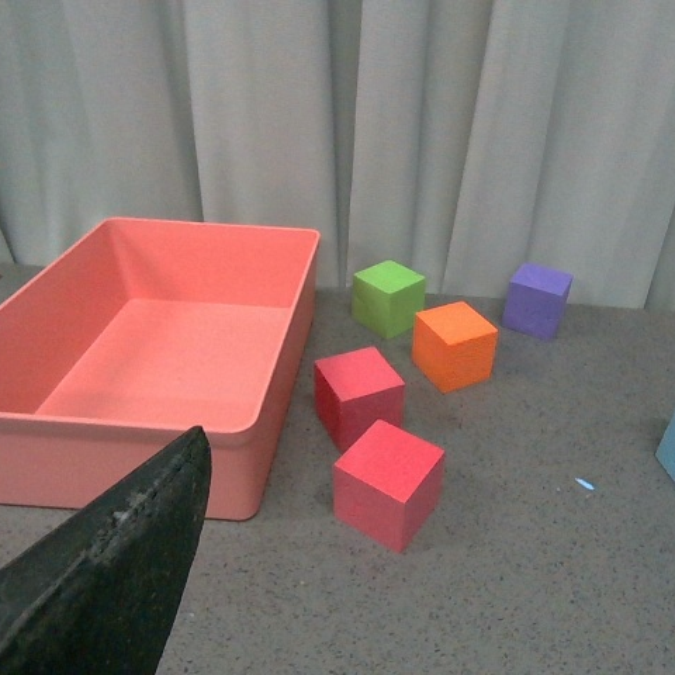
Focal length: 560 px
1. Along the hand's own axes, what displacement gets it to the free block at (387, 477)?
left: 0.9 cm / down: 20.4 cm / forward: 21.4 cm
